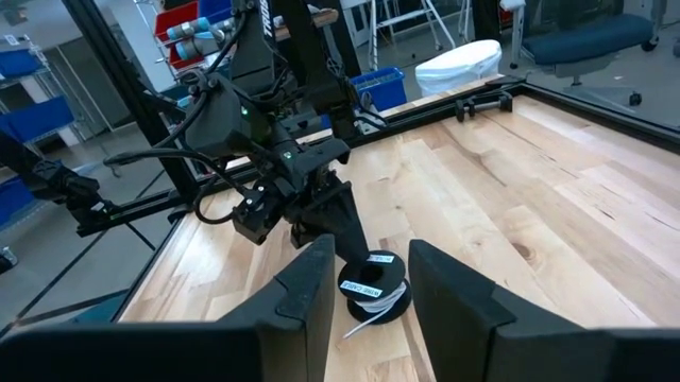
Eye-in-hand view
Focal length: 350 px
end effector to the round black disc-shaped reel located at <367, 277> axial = 7.4 in.
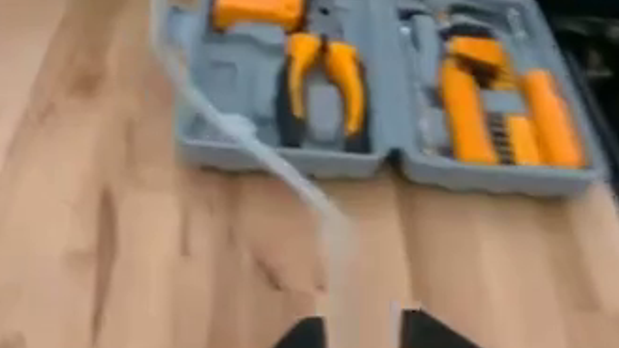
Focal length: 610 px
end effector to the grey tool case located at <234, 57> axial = 12.6 in.
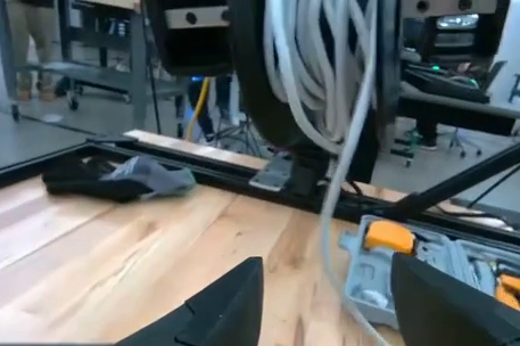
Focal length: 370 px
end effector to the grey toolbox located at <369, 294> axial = 9.2 in.
